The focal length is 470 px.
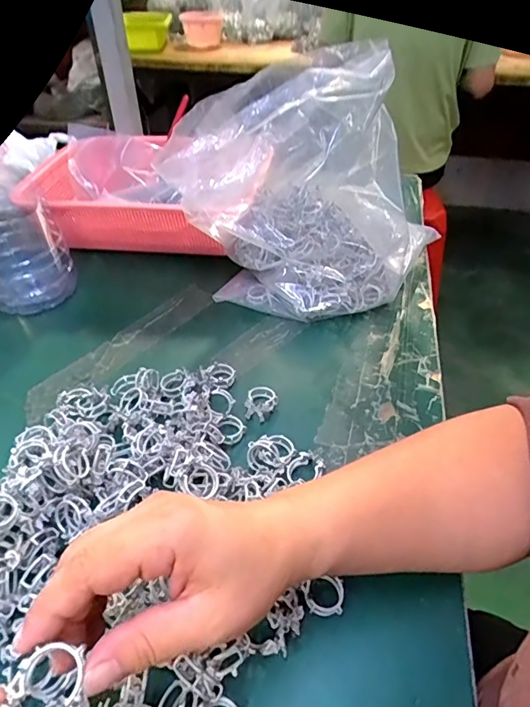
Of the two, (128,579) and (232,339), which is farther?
(232,339)

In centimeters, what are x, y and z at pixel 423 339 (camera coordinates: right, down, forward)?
(15.7, -1.4, 46.9)

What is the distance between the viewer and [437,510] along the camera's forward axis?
0.267m

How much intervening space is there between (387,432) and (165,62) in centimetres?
129.5

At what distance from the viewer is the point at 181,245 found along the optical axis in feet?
1.851

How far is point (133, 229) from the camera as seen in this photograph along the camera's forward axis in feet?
1.826

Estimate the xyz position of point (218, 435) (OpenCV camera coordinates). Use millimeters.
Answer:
(-37, 65, 373)

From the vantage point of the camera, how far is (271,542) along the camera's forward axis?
0.221 m

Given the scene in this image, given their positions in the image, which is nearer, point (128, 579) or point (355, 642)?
point (128, 579)

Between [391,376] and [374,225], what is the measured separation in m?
0.174

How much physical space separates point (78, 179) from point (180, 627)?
0.608 m

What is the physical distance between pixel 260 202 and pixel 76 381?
263mm

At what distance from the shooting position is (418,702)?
0.254 metres

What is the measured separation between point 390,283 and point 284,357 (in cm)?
14.8

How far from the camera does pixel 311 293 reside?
1.578ft

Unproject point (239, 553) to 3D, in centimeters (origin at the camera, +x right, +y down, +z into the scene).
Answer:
(-1.1, 8.8, 21.0)

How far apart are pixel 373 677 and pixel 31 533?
22.7 centimetres

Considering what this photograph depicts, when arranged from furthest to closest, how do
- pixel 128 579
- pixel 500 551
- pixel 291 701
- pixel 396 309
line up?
1. pixel 396 309
2. pixel 500 551
3. pixel 291 701
4. pixel 128 579

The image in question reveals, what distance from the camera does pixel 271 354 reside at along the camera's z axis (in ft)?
1.510

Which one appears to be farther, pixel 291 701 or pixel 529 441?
pixel 529 441

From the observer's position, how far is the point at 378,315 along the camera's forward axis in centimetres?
49.9

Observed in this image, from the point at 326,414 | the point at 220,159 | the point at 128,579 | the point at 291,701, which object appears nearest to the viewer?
the point at 128,579

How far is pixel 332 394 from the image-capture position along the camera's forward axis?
422 millimetres
